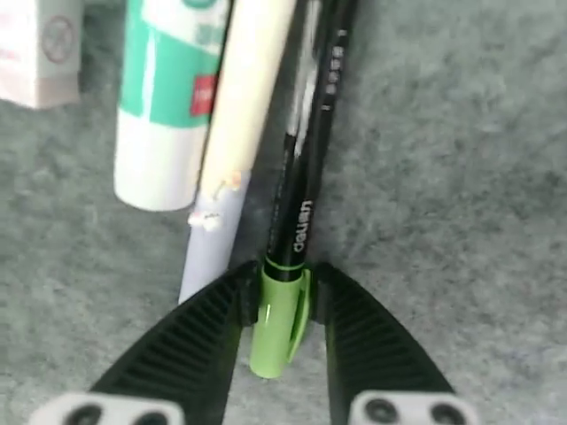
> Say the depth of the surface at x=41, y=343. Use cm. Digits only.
14.9
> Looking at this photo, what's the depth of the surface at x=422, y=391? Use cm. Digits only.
8.1
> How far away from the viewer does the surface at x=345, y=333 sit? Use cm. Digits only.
9.6
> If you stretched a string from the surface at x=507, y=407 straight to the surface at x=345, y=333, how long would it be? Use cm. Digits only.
7.6
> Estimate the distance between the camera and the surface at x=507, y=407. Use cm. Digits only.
13.1
